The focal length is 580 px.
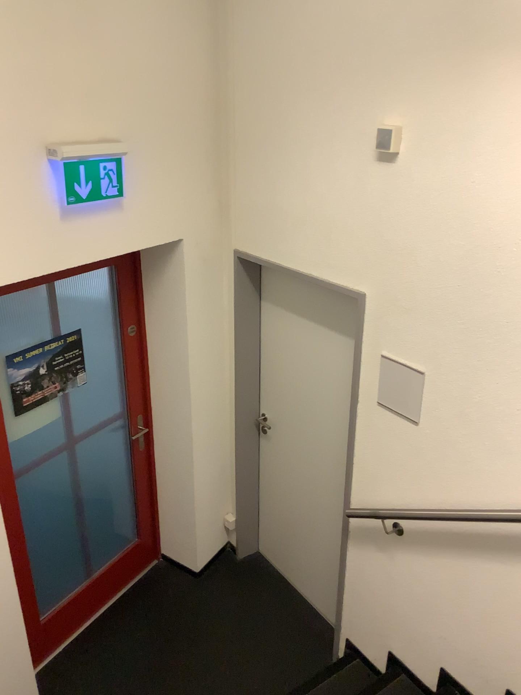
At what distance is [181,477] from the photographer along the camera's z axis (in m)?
3.34

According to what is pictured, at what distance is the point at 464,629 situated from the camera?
7.32 feet

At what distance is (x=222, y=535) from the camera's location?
3.78 m

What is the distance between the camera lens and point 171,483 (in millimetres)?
3416

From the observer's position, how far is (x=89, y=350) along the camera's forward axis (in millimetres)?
3335

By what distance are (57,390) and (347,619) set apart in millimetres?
1806

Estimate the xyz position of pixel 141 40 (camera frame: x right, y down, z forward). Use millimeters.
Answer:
(-479, -1235, 2305)

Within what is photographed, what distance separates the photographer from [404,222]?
2.05 m

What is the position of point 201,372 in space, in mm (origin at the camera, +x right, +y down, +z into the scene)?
(-326, 134, 3170)

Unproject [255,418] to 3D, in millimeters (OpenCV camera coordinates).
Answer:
(-31, 424, 3475)

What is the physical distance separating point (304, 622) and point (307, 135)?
2562 millimetres

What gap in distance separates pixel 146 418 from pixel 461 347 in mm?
1962

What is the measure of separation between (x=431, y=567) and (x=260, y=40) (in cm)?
231

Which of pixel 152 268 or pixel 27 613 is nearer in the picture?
pixel 27 613

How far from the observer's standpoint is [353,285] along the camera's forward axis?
7.65 feet

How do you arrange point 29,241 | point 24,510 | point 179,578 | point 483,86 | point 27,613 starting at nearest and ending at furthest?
point 483,86, point 29,241, point 27,613, point 24,510, point 179,578

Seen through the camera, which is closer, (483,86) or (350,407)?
(483,86)

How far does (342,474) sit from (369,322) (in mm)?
895

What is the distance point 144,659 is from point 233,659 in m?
0.47

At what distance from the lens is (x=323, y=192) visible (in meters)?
2.37

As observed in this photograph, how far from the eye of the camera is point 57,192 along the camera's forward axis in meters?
2.11

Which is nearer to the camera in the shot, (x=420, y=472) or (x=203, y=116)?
(x=420, y=472)

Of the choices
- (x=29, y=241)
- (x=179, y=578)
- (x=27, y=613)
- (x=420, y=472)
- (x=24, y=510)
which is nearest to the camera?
(x=29, y=241)
